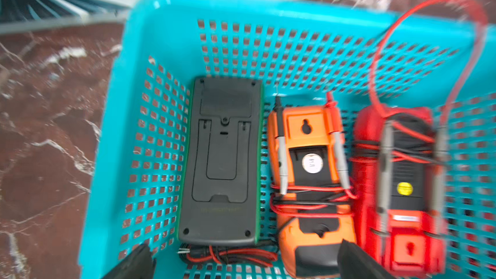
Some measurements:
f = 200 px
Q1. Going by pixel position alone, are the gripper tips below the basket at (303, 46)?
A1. yes

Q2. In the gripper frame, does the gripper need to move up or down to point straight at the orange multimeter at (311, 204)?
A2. down

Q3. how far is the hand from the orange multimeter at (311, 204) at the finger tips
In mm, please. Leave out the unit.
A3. 121

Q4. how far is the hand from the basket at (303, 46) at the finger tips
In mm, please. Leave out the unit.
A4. 178

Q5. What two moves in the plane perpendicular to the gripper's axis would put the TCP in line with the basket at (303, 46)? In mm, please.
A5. right by 57, up by 79

